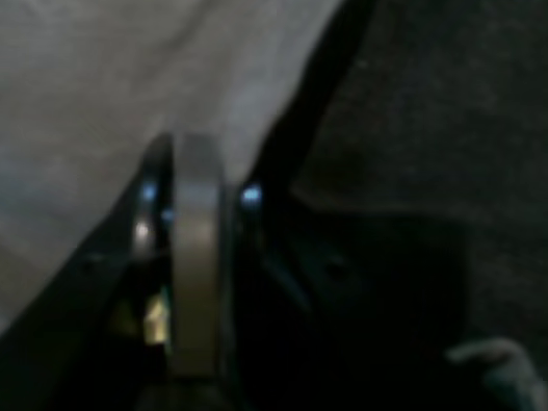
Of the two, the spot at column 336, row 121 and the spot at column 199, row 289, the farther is the spot at column 336, row 121.
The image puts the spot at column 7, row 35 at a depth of 12.0 cm.
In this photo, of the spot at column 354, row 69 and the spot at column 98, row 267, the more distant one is the spot at column 354, row 69.
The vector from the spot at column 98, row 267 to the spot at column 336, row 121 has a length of 5.8 cm.
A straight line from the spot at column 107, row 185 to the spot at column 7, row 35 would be 4.0 cm long.
